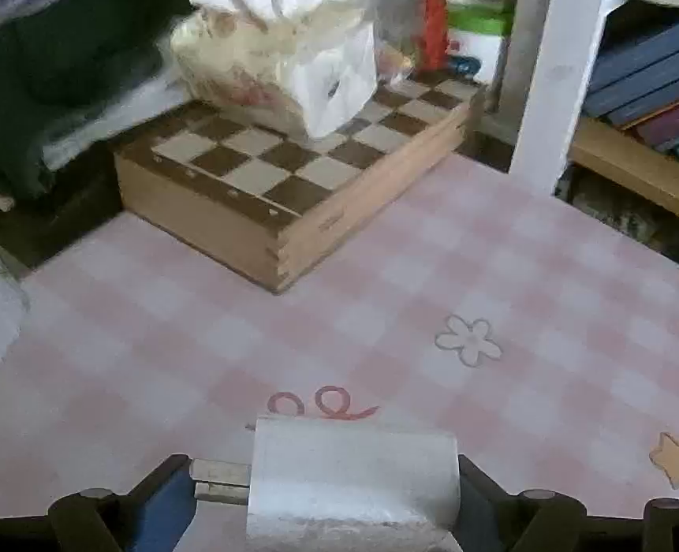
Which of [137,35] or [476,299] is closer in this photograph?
[476,299]

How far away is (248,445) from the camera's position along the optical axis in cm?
27.4

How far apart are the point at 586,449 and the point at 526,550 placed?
24.2cm

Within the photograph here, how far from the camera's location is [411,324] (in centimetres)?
34.2

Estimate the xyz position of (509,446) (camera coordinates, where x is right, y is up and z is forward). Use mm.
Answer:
(88, -86, 285)

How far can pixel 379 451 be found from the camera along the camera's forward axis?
12.6cm

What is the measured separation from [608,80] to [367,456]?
46.4 cm

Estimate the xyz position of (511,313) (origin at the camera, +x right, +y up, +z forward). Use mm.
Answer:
(107, -22, 357)

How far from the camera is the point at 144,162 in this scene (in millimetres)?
366

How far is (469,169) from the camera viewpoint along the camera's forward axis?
1.562ft

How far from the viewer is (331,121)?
392 mm

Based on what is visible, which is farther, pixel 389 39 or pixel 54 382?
pixel 389 39

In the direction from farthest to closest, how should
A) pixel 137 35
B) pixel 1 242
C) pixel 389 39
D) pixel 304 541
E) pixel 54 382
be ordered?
pixel 389 39
pixel 137 35
pixel 1 242
pixel 54 382
pixel 304 541

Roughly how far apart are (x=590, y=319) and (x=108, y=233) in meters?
0.328

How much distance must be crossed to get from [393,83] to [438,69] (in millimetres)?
51

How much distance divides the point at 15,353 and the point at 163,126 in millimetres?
189

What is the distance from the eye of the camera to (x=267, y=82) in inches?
13.63

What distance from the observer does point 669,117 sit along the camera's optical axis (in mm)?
443

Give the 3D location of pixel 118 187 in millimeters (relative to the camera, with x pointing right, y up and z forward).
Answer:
(-159, 66, 404)

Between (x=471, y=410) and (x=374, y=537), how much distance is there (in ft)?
0.628

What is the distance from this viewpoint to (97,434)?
269mm

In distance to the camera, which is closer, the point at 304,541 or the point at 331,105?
the point at 304,541

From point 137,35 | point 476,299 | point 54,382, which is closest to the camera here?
point 54,382
